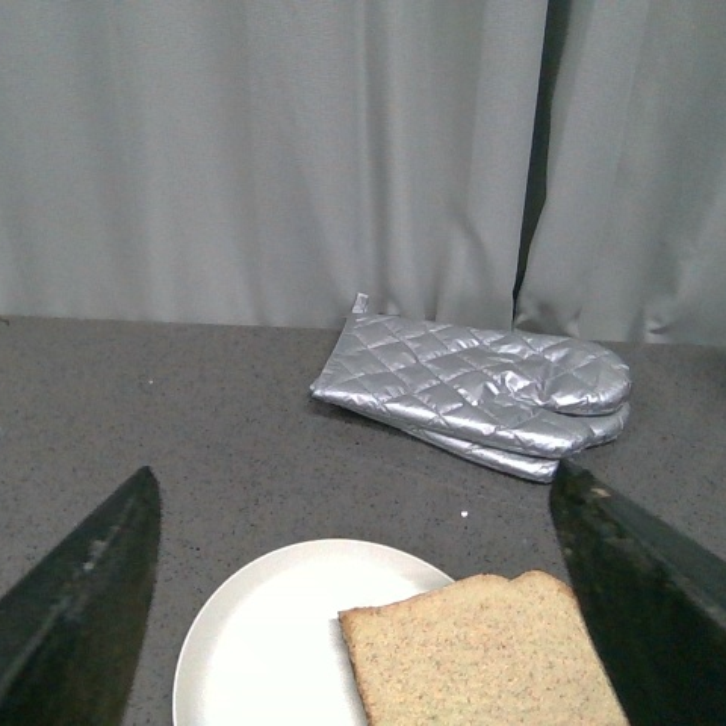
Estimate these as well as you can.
How far sideways must you move the gripper to be aligned with the plate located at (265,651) (centimeters)?
=> left 2.4
Distance between end-effector fingertips and the bread located at (487,649) (centimeters)? Leave out the unit.
=> 27.7
What vertical offset, in the gripper frame, lies between the plate and the gripper's approach axis (centimeters)?
=> down 25.1
Along the approach direction, how far is the plate past the fingertips (centimeters)? Leave out the unit.
=> 14.4
